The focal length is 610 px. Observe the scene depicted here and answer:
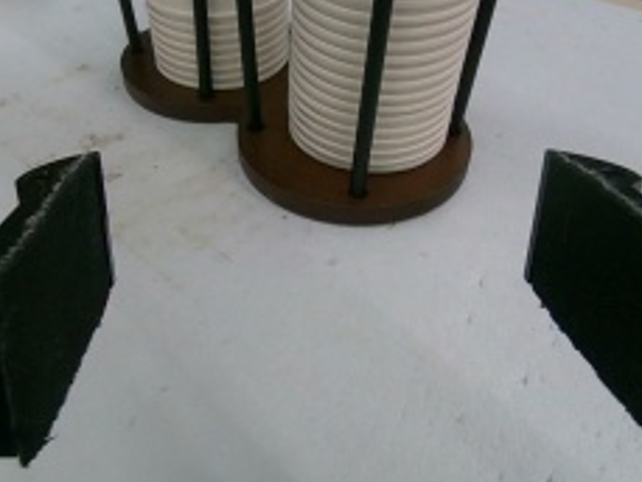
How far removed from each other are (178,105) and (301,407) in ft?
0.562

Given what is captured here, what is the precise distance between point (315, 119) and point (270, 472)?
140 millimetres

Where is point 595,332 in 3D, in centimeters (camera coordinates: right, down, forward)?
(4.1, 1.4, 9.5)

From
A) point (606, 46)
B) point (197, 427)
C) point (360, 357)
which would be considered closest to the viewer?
point (197, 427)

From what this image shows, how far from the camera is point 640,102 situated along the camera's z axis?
330 mm

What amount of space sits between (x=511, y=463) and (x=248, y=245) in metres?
0.121

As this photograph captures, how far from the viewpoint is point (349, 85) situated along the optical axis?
0.231 meters

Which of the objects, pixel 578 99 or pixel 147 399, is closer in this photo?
pixel 147 399

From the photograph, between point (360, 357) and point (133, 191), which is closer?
point (360, 357)

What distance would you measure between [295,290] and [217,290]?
0.096 ft

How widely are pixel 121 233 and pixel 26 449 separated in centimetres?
17.7

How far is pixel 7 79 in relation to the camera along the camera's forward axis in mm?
327

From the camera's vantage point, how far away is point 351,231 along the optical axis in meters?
0.251

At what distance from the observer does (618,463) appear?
187 mm

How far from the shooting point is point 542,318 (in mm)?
224

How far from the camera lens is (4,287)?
0.226 feet

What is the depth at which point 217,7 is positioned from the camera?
10.74 inches

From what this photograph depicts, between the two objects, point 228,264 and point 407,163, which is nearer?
point 228,264

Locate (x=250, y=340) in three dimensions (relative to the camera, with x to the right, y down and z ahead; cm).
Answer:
(-2.5, 3.4, 21.1)

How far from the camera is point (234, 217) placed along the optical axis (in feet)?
0.832

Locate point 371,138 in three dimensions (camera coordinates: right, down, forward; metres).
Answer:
(0.018, -0.039, 0.231)

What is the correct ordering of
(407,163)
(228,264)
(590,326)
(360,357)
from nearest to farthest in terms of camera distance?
(590,326)
(360,357)
(228,264)
(407,163)

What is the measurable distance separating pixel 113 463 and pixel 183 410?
26mm
